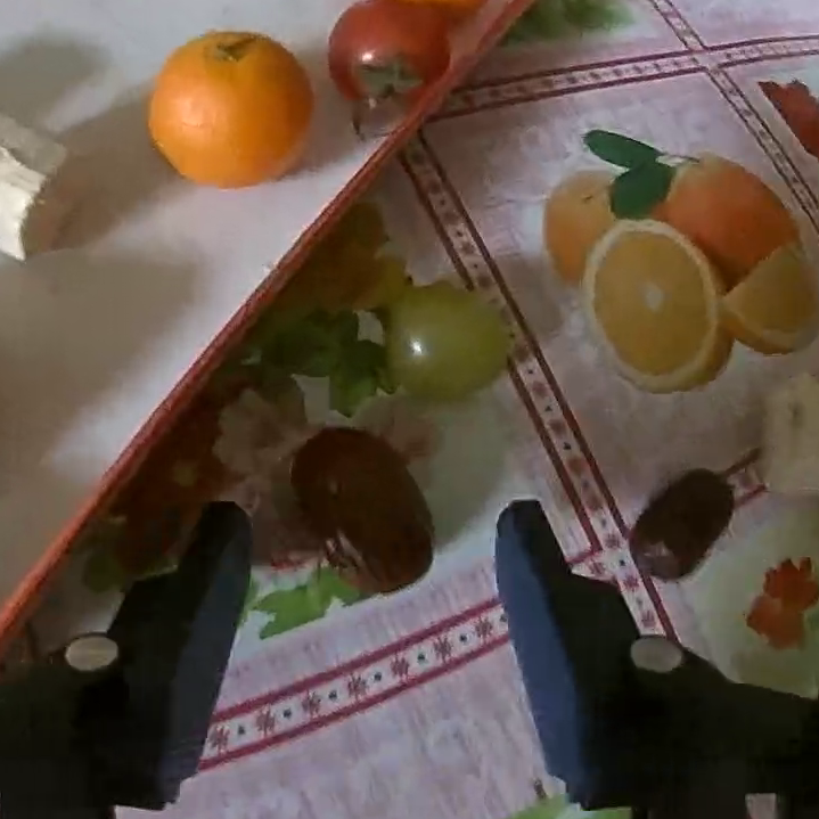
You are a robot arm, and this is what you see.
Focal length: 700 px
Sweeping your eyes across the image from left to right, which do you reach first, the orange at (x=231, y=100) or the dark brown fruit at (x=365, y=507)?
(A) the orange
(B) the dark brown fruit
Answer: A
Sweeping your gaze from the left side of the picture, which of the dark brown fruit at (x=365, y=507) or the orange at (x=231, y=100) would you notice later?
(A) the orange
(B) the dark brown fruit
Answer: B
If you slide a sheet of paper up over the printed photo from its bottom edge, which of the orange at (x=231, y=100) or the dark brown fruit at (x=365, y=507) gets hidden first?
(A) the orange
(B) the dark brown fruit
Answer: B
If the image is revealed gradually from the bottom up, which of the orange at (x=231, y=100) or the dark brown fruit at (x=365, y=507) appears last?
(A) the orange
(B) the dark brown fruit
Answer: A
